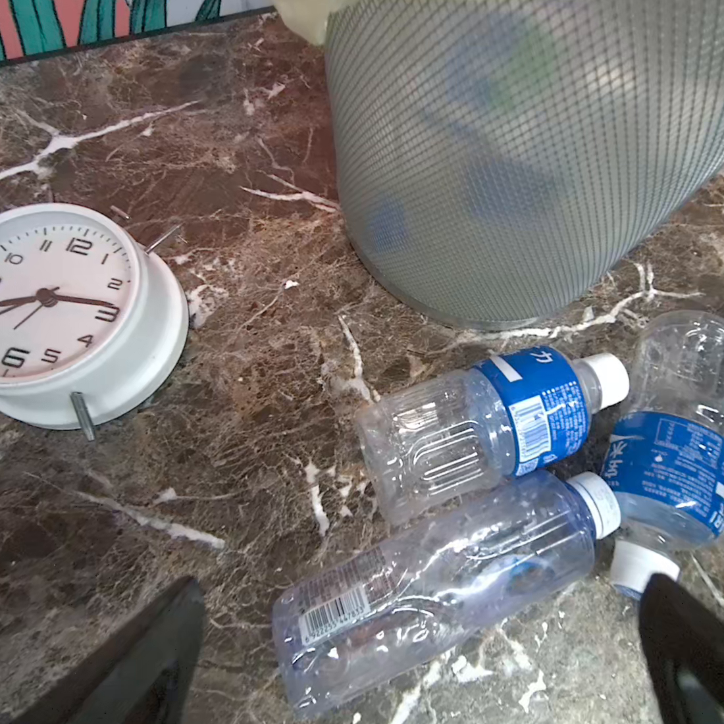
To pass between the white clock at pixel (50, 314) and the barcode at pixel (335, 613) without going around either, which side of the white clock at pixel (50, 314) should the fingers skim past, left or right?
Answer: Right.
Suppose a gust pushed the white clock at pixel (50, 314) rightward in the camera's view. Would that bring it nearer to the barcode at pixel (335, 613) side to side?
Answer: Yes.
